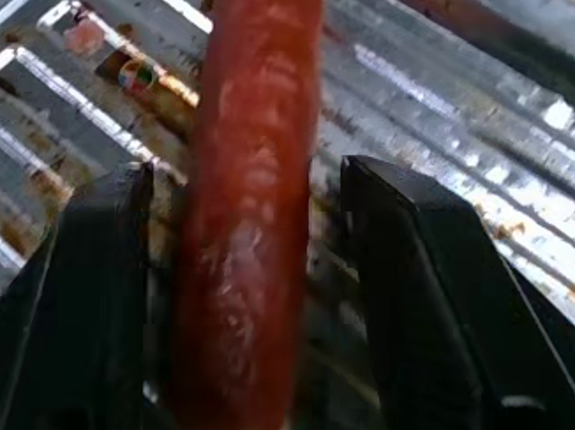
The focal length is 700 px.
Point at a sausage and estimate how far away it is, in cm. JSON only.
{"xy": [254, 215], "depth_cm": 8.7}
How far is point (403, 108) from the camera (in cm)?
11.5
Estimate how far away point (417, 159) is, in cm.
11.1
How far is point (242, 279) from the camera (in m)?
0.084
